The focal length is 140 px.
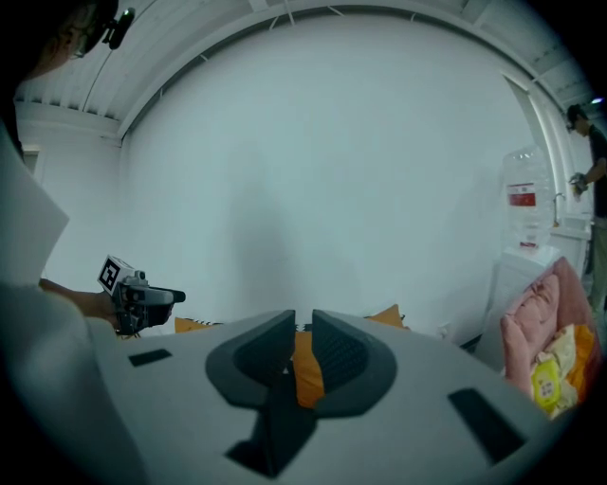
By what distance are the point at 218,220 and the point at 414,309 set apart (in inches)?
44.24

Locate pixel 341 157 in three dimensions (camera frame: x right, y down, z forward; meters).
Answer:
(0.161, -0.351, 0.541)

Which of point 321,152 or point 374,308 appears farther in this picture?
point 374,308

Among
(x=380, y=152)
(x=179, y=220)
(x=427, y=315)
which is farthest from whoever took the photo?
(x=179, y=220)

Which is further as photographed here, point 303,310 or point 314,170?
point 303,310

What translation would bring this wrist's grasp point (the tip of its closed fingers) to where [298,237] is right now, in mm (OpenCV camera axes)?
(-16, -70, 523)

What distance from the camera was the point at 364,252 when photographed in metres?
0.59

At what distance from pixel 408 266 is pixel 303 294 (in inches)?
20.15

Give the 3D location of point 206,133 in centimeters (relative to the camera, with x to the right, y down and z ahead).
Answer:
(-56.9, -63.5, 62.6)

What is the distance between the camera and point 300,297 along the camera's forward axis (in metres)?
0.68

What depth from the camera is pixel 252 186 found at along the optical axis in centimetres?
62.8

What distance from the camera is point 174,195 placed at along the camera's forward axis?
72.6 cm

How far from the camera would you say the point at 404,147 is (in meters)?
0.48

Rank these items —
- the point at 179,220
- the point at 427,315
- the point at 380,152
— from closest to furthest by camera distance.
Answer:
the point at 380,152 < the point at 427,315 < the point at 179,220

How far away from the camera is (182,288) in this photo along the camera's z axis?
83.6cm

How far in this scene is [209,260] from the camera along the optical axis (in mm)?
742

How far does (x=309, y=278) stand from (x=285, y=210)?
32.5 cm

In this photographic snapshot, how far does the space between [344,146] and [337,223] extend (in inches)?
13.13

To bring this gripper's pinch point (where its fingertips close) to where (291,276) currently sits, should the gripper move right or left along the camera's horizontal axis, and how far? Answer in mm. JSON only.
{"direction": "left", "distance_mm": 49}

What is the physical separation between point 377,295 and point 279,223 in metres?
0.57

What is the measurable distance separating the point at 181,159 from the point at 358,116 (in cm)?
103.9

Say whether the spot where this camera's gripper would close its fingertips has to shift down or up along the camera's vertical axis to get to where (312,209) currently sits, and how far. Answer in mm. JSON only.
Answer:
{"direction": "up", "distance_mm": 187}

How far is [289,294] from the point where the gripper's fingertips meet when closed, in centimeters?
61.9

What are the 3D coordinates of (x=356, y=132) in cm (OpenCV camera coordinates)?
(22.7, -47.1, 51.1)

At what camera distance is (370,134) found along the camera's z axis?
1.643 feet

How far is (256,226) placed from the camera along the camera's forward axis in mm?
656
